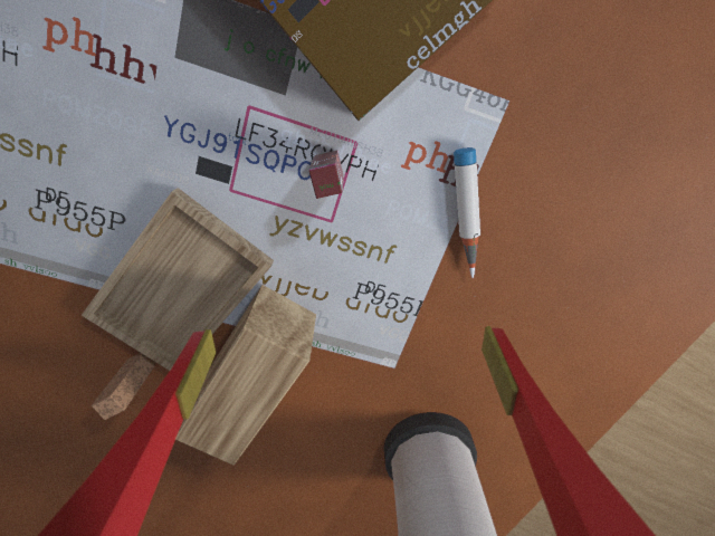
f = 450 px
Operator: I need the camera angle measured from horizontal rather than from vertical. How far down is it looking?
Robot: 67°
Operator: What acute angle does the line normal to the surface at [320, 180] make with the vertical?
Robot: 0°
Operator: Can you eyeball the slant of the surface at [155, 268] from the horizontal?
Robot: 0°
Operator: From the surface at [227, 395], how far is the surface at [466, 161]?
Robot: 9.7 inches
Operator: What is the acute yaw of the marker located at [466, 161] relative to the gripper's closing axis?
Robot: 82°
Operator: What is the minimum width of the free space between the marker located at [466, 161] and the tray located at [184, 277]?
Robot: 6.0 inches
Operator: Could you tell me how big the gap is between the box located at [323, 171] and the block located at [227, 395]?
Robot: 4.0 inches
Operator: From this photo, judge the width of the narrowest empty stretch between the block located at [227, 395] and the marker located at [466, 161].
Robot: 5.3 inches
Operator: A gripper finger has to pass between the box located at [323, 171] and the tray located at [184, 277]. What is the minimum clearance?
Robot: 3.0 inches
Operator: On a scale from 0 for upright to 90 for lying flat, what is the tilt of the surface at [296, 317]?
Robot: 0°
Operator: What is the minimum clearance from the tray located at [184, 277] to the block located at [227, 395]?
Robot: 0.2 inches
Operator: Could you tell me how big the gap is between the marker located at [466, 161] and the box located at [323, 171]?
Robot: 3.3 inches
